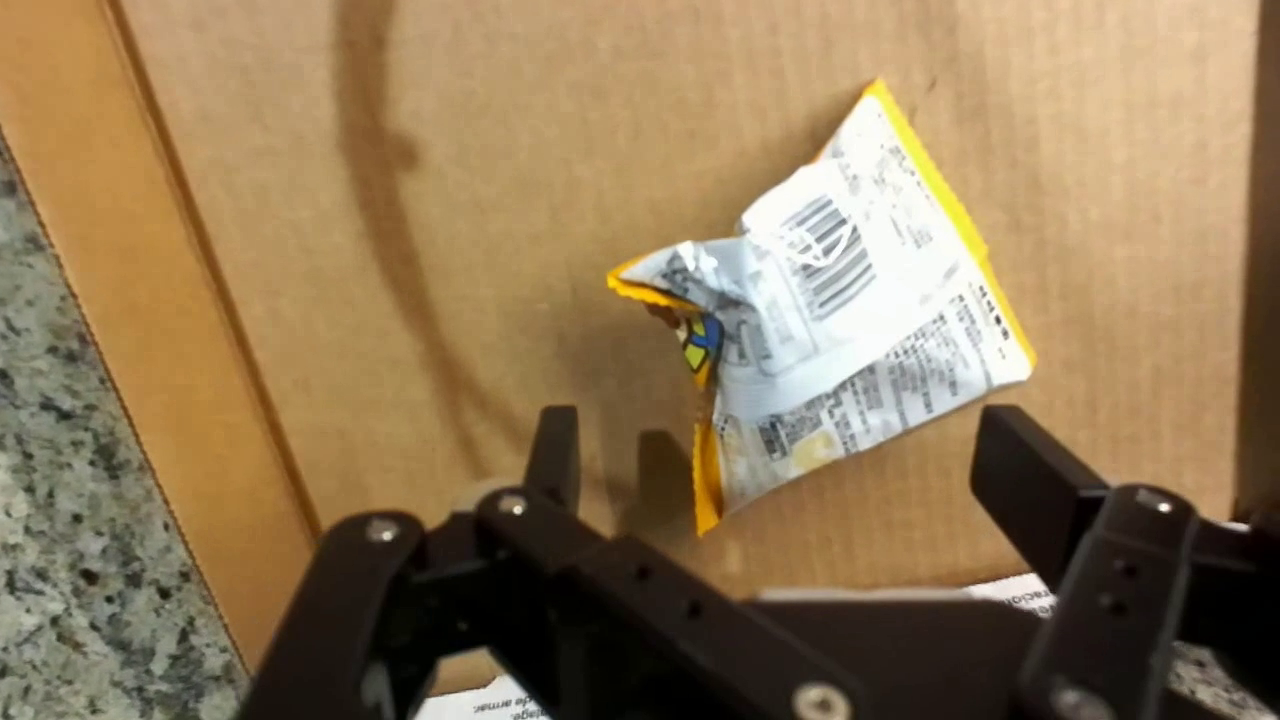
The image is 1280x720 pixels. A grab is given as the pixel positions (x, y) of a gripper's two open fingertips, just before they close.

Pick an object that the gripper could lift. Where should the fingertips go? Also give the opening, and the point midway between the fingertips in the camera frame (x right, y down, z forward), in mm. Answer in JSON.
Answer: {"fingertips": [[748, 161], [859, 462]], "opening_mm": 90, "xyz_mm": [44, -11, 196]}

